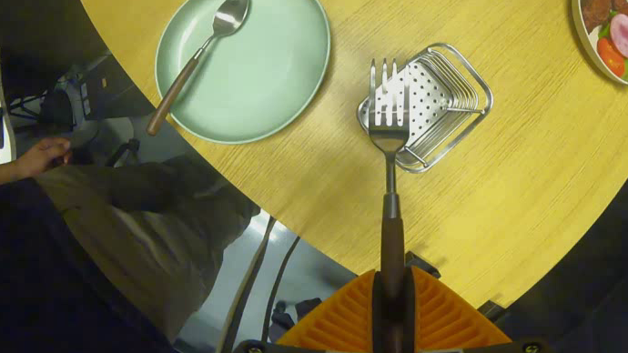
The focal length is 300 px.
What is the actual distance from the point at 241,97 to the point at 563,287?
59.5 centimetres

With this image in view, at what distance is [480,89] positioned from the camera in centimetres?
28.4

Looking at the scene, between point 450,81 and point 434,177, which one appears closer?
point 450,81

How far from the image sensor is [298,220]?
370mm

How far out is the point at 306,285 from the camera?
1165mm

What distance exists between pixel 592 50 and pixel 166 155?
1.436 m

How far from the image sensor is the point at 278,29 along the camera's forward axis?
29.7 cm

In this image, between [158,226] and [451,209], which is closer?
[451,209]

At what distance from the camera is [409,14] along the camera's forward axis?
0.905 feet

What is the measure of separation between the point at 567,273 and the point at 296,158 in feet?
1.574

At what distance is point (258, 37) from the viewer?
303mm

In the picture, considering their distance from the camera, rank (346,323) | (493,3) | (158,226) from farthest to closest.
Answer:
(158,226) > (493,3) > (346,323)

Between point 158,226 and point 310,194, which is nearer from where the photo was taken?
point 310,194

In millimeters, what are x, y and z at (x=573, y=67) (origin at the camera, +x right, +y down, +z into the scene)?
(321, -160, 247)

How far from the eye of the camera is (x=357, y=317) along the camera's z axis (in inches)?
4.02

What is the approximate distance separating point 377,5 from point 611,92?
355 mm

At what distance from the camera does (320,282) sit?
1151 mm

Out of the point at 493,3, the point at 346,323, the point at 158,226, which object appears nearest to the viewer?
the point at 346,323

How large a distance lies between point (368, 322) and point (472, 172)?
0.922 ft

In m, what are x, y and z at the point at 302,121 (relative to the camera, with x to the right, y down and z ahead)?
(-0.014, -0.070, 0.333)

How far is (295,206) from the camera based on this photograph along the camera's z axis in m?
0.366

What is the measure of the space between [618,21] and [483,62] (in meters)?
0.253

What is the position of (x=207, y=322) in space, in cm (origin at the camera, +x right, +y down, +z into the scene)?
(-63.9, 88.9, 136.6)
